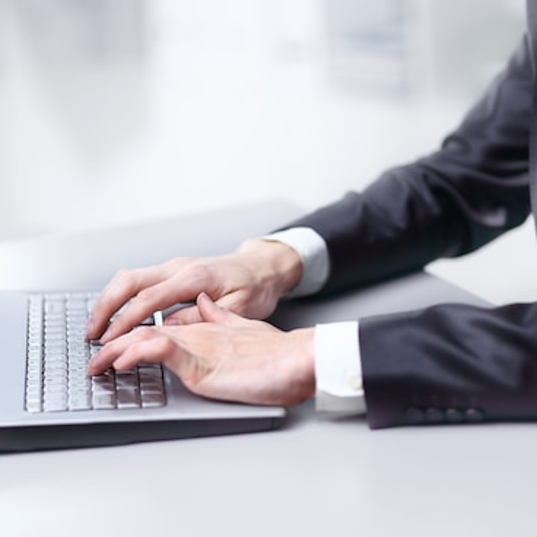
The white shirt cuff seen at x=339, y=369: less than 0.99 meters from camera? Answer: No.
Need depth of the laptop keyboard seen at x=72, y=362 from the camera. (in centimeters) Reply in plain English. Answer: Looking through the camera, the laptop keyboard seen at x=72, y=362 is about 171.3 centimeters away.
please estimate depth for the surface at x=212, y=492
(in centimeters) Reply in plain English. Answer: The camera sees the surface at x=212, y=492 at a depth of 152.9 centimeters.
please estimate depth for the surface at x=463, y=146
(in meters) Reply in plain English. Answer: Measured from the camera, the surface at x=463, y=146 is 2.112 meters away.
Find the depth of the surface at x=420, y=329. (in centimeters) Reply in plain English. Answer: Measured from the camera, the surface at x=420, y=329 is 164.7 centimeters away.
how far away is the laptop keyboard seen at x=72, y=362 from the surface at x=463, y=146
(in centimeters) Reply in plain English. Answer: distance from the surface at x=463, y=146 to the laptop keyboard seen at x=72, y=362 is roughly 62.3 centimeters
